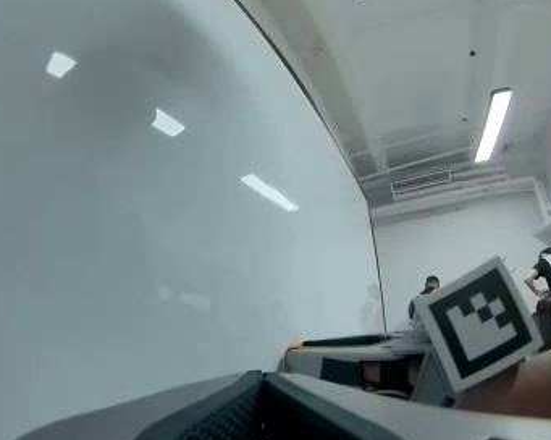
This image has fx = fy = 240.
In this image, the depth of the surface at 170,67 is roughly 18.3 cm.
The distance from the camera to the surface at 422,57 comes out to 207.1 cm.
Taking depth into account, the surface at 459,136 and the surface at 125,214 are 416.7 cm apart.
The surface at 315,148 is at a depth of 50.1 cm.
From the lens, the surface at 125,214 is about 12.4 cm away.
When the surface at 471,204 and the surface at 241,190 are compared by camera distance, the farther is the surface at 471,204.
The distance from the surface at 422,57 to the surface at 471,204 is 252.7 cm.
